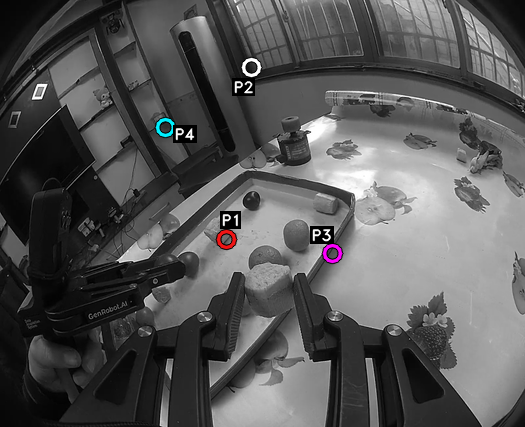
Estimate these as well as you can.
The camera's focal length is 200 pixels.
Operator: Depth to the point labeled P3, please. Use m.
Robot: 0.22 m
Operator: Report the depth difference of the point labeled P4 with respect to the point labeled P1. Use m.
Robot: 1.36 m
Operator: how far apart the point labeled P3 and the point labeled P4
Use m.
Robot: 2.06 m
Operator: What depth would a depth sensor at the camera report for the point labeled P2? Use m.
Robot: 1.61 m
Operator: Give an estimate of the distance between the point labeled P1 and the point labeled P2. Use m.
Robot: 2.13 m
